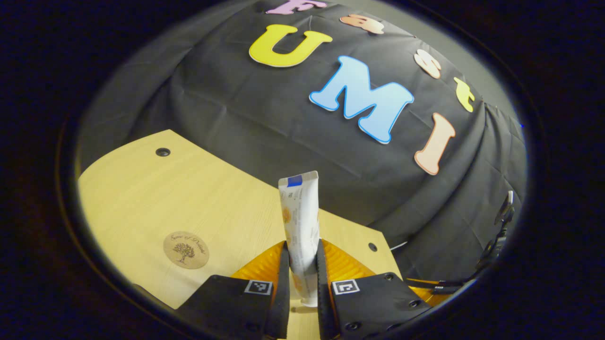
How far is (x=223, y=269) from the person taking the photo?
223mm

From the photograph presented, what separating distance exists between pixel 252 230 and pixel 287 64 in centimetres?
76.2

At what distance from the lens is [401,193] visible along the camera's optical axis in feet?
2.360

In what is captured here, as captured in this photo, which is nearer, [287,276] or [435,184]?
[287,276]

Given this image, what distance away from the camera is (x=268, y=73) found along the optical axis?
52.7cm

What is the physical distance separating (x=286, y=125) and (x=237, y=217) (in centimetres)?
46.7

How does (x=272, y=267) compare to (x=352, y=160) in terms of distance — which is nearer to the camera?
(x=272, y=267)

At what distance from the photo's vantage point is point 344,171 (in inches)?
28.00

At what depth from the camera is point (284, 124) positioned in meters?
0.627

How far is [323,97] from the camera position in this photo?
57.6cm

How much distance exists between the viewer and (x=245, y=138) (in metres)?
0.647

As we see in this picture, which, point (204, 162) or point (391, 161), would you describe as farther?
point (391, 161)

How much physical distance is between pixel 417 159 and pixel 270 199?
73.9cm

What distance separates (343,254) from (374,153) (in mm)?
662

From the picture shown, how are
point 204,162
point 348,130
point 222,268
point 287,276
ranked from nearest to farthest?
point 287,276 < point 222,268 < point 204,162 < point 348,130

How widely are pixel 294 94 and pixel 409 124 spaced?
1.889ft

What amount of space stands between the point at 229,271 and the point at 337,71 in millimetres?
864

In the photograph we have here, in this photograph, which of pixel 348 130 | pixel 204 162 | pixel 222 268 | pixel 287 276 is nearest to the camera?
pixel 287 276

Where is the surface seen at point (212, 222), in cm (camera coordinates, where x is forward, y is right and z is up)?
(32.0, -23.9, -14.4)

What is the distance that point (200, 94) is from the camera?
0.537 m

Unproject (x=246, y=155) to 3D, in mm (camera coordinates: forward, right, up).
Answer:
(681, -282, 98)

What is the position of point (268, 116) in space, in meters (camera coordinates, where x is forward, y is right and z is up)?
(0.611, -0.162, 0.284)

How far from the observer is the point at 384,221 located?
0.790m
